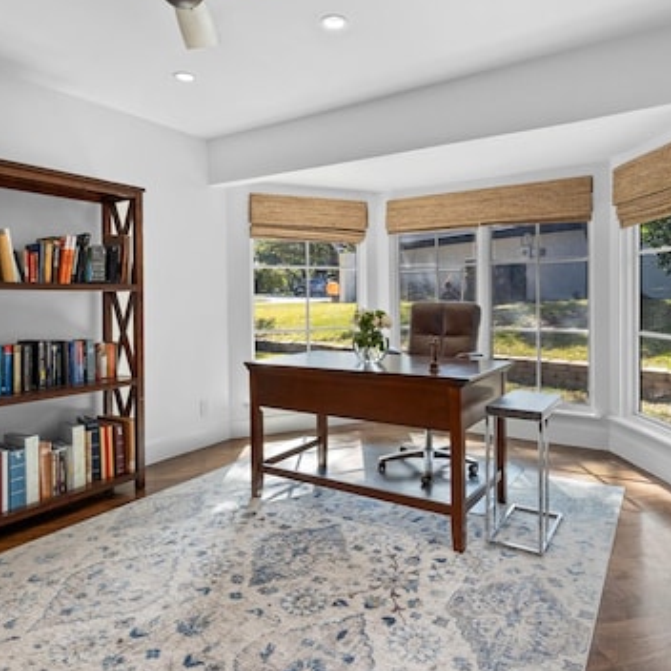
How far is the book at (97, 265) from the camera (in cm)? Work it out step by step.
Opposite edges: (97, 244), (95, 283)
True size ~ 23.2 cm
Size in pixels = sqrt((97 - 95)**2 + (283 - 244)**2) = 39 px
Focal length ~ 550 px
Depth = focal length * true size / size in pixels = 550 * 23.2 / 39 = 327.2 cm
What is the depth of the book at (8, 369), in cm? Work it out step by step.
Opposite edges: (7, 344), (7, 395)
True size ~ 26.4 cm
Size in pixels = 395 - 344 = 51 px
Depth = focal length * true size / size in pixels = 550 * 26.4 / 51 = 284.7 cm
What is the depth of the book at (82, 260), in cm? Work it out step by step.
Opposite edges: (83, 232), (81, 283)
True size ~ 29.5 cm
Size in pixels = sqrt((83 - 81)**2 + (283 - 232)**2) = 51 px
Depth = focal length * true size / size in pixels = 550 * 29.5 / 51 = 318.1 cm
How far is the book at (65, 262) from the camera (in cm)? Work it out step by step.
Opposite edges: (70, 235), (64, 284)
True size ~ 27.8 cm
Size in pixels = sqrt((70 - 64)**2 + (284 - 235)**2) = 49 px
Depth = focal length * true size / size in pixels = 550 * 27.8 / 49 = 312.0 cm
